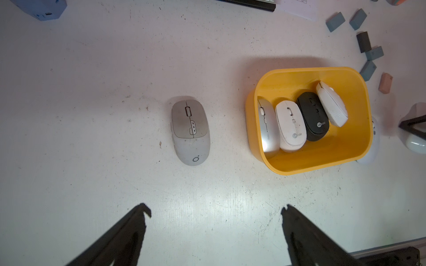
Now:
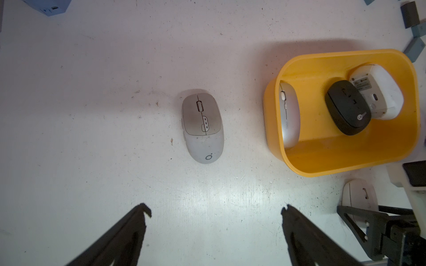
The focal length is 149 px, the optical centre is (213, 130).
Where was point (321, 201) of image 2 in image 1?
[298, 200]
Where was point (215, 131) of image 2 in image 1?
[202, 135]
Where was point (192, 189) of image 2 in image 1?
[179, 191]
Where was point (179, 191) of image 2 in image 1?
[166, 193]
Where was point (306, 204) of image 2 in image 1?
[285, 204]
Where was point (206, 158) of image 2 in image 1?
[193, 160]
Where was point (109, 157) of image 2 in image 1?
[96, 159]
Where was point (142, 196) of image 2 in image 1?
[128, 198]
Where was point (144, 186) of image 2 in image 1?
[131, 188]
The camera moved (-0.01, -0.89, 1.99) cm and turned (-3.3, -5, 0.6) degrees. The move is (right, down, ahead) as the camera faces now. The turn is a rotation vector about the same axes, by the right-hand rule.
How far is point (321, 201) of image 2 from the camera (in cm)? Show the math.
Same point in image 1: (298, 200)
Lens distortion: small, but non-square pixels can throw off triangulation
Depth ≈ 29.1 cm
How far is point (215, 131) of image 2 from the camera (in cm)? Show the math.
Same point in image 1: (202, 135)
Lens distortion: small
Without the rotation = (202, 135) rotated by (3.3, 5, -0.6) degrees = (215, 126)
Disparity in y = 126 - 131 = -5 px, too small to triangulate
Depth ≈ 22.6 cm
